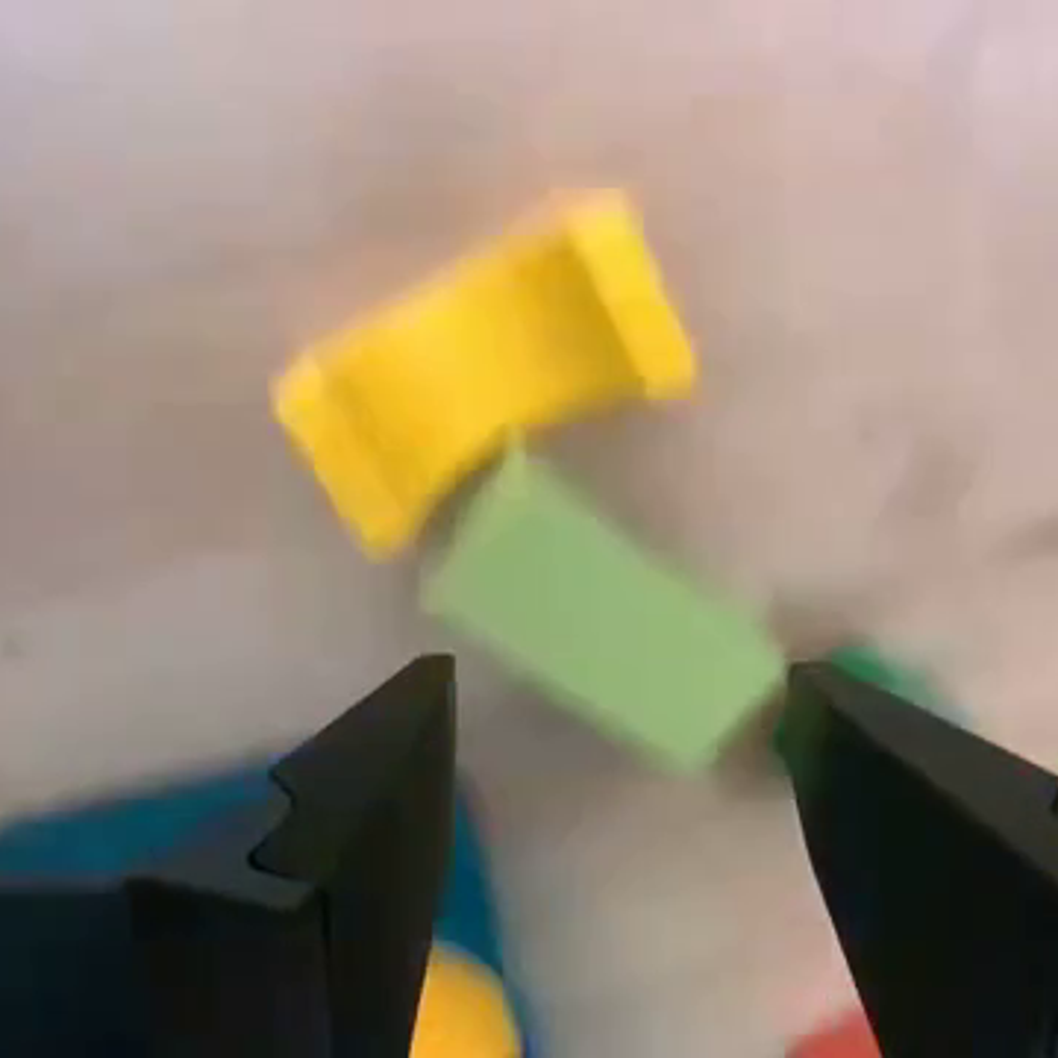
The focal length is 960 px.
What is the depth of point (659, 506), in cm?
18.8
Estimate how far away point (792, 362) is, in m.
0.180
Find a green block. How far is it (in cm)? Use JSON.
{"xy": [650, 656], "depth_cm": 16.8}
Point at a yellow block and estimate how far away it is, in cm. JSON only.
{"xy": [539, 336], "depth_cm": 15.9}
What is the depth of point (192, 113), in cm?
15.3
